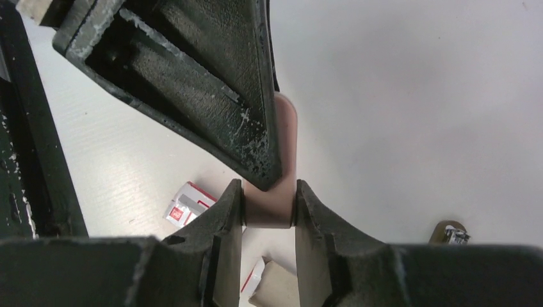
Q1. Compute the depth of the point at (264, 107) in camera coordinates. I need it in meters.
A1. 0.100 m.

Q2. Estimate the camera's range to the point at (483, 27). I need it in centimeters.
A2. I'd say 30.7 cm.

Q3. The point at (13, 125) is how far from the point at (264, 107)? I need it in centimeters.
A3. They're about 30.3 cm apart.

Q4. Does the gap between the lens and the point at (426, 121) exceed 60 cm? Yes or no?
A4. no

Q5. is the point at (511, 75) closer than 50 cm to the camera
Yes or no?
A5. yes

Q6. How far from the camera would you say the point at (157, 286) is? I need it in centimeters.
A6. Roughly 4.0 cm.

